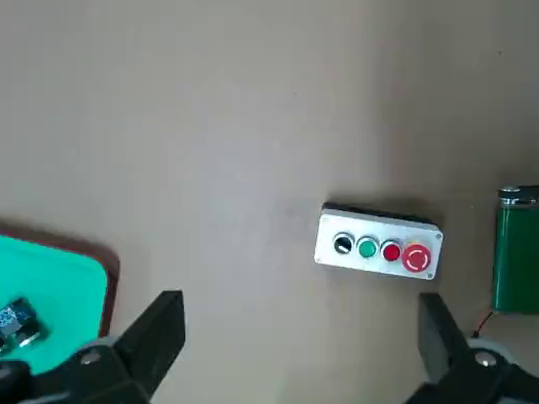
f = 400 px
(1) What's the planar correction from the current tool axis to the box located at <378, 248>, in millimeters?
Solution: Right by 74 mm; down by 105 mm
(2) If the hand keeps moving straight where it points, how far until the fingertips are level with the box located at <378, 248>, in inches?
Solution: 14.8 in
